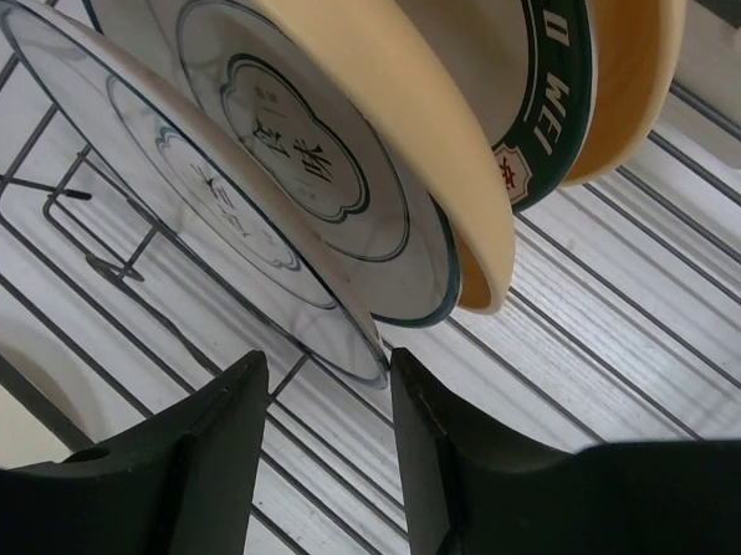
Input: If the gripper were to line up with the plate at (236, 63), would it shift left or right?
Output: Left
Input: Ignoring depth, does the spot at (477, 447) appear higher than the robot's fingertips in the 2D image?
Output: No
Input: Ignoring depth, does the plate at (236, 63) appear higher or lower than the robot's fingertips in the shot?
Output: Higher
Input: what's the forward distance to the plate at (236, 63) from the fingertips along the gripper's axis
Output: 8.9cm
